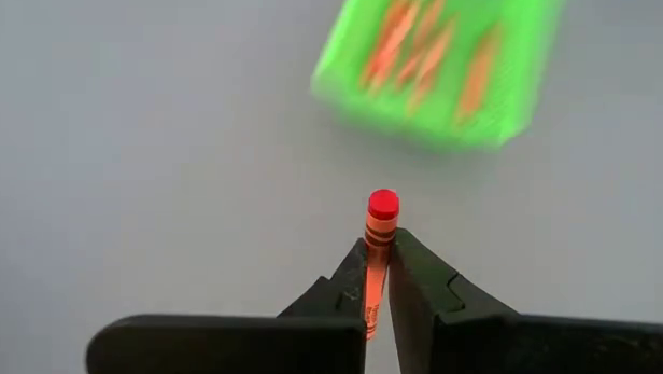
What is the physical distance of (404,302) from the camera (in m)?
0.069

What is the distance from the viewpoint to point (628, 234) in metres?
0.224

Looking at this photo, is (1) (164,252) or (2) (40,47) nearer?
(1) (164,252)

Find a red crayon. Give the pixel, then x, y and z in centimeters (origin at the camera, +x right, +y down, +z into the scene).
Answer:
(378,244), at (1.2, 1.5, 9.3)

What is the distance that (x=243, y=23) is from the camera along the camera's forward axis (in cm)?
26.1

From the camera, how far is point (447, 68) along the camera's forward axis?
24.3 cm

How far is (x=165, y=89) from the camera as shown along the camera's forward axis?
247 mm

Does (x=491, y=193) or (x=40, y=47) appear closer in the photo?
(x=491, y=193)

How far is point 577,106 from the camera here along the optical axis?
0.245 meters

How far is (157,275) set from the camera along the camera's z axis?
216mm

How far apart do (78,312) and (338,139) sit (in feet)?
0.643

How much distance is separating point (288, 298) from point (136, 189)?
12.4cm

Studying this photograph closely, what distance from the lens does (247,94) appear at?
246 mm

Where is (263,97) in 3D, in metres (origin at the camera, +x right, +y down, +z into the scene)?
(-0.048, -0.063, 0.246)

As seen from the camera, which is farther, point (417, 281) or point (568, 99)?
point (568, 99)

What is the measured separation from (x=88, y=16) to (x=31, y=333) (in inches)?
8.83

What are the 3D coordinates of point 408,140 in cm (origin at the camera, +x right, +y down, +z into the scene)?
(5.3, -3.2, 23.9)

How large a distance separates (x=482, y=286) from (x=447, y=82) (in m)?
0.137
